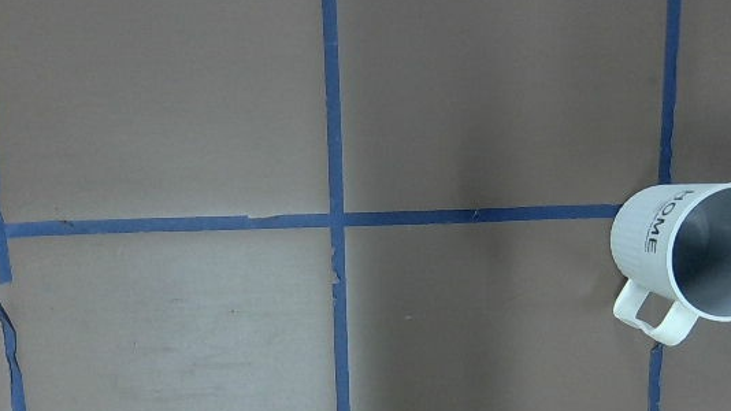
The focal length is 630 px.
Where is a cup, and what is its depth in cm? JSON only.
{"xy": [715, 248], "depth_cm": 45.3}
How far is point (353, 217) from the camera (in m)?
0.455
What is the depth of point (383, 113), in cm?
44.4
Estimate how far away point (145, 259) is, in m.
0.453
